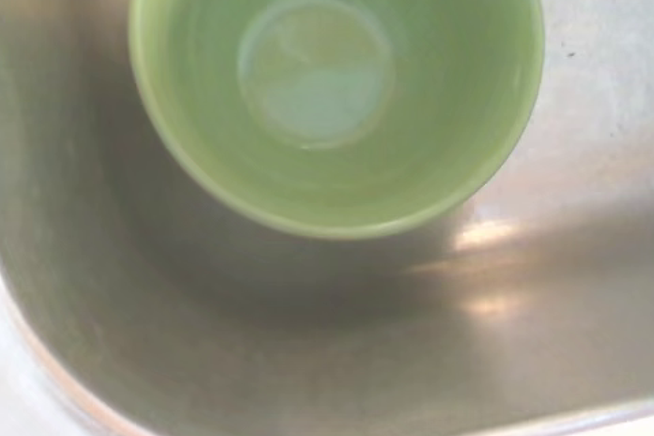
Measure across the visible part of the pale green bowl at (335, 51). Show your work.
Physical span ~ 16.0 cm
Edges: (132, 62), (541, 62)
Span in pixels = 541 - 132 = 409 px
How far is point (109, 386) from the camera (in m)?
0.227
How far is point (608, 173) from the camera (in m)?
0.410
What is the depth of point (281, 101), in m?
0.383
